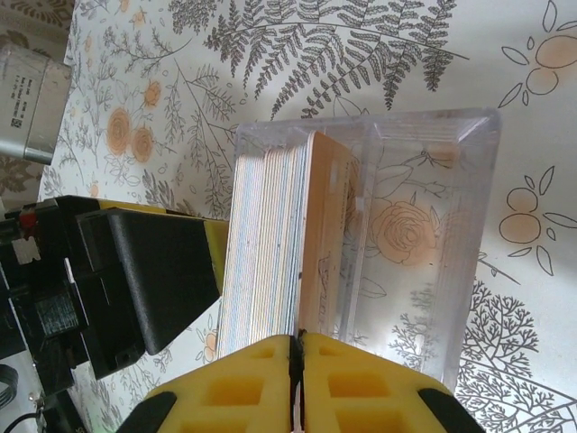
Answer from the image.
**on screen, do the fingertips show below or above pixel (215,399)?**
above

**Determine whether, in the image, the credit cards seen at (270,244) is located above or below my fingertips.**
above

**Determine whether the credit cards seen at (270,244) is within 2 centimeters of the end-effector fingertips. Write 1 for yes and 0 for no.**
0

